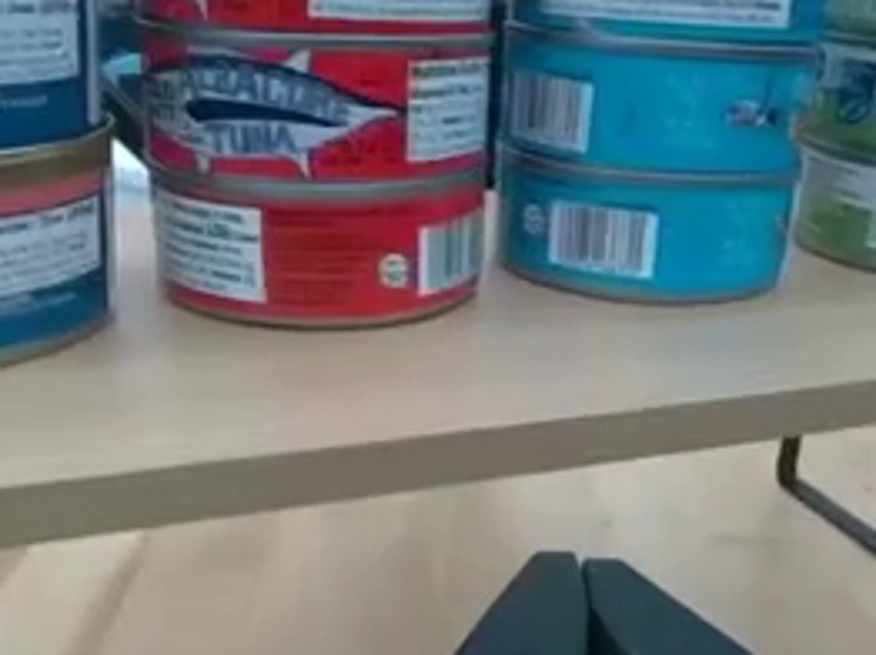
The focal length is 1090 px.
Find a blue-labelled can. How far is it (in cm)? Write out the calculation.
Location: (626, 105)
Opposite edges: (655, 168), (665, 42)
Size in pixels = √((665 − 655)² + (168 − 42)²) = 126 px
Physical size ≈ 2.9 cm
Distance = focal length × physical size ÷ size in pixels = 1090 × 2.9 ÷ 126 = 25.1 cm
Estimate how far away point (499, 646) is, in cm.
8.1
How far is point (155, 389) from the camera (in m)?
0.215
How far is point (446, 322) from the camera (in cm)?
25.9
